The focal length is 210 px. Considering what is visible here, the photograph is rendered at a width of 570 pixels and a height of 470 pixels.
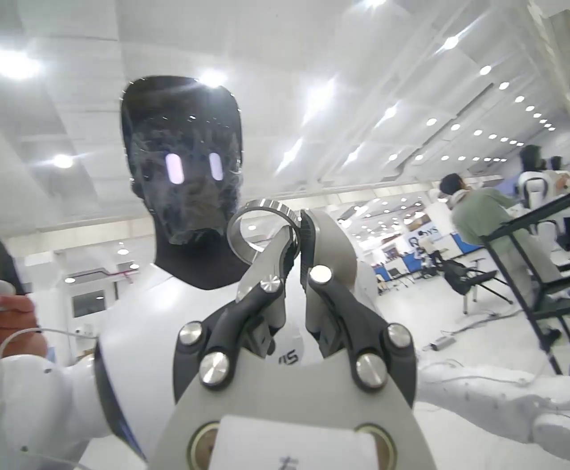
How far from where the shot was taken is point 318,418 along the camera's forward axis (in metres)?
0.049

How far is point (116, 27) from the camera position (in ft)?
7.829

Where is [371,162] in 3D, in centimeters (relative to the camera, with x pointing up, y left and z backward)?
(162.2, -205.6, -568.3)

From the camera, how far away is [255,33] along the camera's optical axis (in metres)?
2.863

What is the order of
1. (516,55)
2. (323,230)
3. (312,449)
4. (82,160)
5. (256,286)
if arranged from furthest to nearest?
(516,55)
(82,160)
(323,230)
(256,286)
(312,449)

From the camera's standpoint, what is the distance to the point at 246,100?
3.562m

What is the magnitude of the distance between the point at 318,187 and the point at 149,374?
19.063 ft

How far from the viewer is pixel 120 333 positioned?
227 millimetres

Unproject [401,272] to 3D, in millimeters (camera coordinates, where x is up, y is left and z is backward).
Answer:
(-1330, -2969, -5899)

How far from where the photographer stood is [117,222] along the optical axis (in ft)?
13.925

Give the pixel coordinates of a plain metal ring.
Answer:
(260, 231)

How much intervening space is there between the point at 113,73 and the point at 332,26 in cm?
322.1

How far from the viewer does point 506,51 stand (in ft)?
12.401

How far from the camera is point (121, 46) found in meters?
2.578

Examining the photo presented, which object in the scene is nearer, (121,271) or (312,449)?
(312,449)

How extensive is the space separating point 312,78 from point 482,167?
658.2 centimetres

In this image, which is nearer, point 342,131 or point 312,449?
point 312,449

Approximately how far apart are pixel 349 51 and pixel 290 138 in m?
1.726
